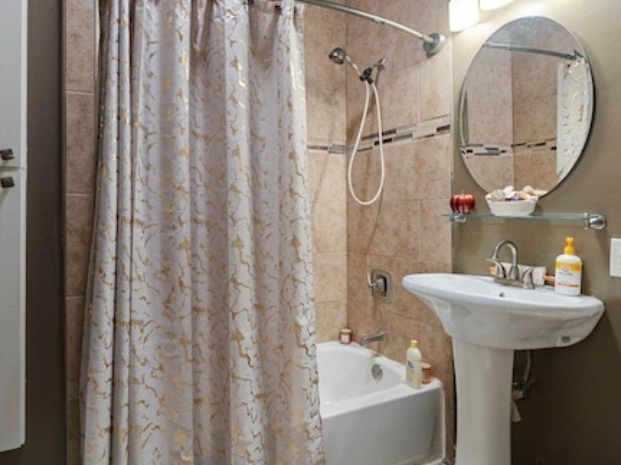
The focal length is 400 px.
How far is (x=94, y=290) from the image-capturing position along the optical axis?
1131 millimetres

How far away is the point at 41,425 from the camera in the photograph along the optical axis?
43.4 inches

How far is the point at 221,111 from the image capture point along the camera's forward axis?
52.5 inches

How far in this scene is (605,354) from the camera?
135 centimetres

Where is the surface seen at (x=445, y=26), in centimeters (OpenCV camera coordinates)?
(60, -93, 182)

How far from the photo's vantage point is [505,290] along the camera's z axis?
4.90ft

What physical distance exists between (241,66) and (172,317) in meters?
0.86

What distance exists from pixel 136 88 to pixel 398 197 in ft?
4.38

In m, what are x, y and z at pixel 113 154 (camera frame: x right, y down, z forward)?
(-0.59, -0.23, 1.15)

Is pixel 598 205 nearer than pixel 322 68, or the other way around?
pixel 598 205

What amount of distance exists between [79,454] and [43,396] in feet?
0.74

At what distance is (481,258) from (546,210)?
317 mm

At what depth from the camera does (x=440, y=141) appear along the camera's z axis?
1.85 metres

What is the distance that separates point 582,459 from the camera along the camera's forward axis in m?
1.43

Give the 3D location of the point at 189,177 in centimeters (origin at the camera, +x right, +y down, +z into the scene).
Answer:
(-40, -18, 129)

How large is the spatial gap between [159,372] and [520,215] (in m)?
1.36

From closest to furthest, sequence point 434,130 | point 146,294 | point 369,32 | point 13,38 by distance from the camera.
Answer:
1. point 13,38
2. point 146,294
3. point 434,130
4. point 369,32

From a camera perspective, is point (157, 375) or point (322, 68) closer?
point (157, 375)

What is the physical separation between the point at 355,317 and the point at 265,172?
1.29 meters

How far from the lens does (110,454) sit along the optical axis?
3.84 feet

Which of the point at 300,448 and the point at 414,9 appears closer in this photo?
the point at 300,448

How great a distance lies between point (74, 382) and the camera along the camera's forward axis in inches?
45.5

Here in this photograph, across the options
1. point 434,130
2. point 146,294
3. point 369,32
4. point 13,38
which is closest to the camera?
point 13,38
